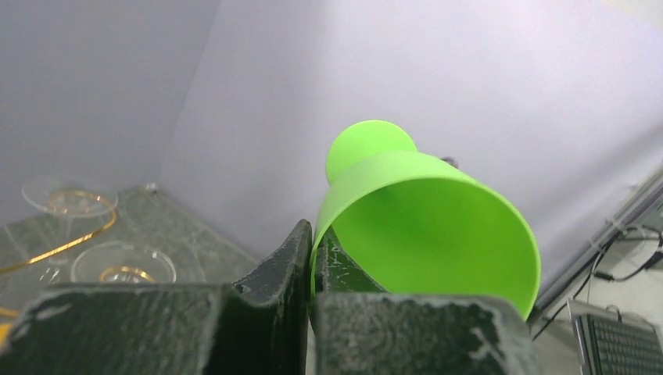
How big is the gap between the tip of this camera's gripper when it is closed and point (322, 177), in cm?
69.3

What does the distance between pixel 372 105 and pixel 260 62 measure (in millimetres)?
292

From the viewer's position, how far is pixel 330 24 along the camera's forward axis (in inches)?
29.59

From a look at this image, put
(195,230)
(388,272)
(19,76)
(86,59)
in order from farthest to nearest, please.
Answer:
1. (195,230)
2. (86,59)
3. (19,76)
4. (388,272)

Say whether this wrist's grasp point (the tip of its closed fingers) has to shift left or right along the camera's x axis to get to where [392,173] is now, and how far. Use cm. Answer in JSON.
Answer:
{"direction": "right", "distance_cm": 2.8}

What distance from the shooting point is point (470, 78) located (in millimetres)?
703

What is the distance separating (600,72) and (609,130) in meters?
0.116

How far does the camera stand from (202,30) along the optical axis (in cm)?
80.1

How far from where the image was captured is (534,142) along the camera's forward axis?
0.699m

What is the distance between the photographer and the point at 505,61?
679 millimetres

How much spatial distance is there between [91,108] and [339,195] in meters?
0.727

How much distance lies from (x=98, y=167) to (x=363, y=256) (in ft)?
2.600

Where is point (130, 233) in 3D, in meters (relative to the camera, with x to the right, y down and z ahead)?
(-0.452, 0.101, 0.759)

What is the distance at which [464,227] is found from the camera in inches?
6.31

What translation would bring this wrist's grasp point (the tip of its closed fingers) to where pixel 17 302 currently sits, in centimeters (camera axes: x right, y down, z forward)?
(-48.4, 16.0, 37.4)

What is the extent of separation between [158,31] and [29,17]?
236 mm

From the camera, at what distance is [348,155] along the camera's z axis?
261 millimetres

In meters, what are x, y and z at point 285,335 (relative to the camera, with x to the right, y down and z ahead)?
(-0.007, 0.024, 0.056)

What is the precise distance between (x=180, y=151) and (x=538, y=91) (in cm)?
88.0

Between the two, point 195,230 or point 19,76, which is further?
point 195,230

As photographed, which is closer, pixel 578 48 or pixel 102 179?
pixel 578 48

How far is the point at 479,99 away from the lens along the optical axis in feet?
2.320

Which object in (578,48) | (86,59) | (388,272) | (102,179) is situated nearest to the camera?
(388,272)

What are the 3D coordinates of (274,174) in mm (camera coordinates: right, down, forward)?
(-146, -39, 873)

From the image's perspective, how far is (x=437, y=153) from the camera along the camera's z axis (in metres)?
0.755

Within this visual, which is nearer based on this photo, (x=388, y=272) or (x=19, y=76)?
(x=388, y=272)

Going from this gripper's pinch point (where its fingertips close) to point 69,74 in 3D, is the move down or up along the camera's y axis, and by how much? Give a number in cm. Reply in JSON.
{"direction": "up", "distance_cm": 21.8}
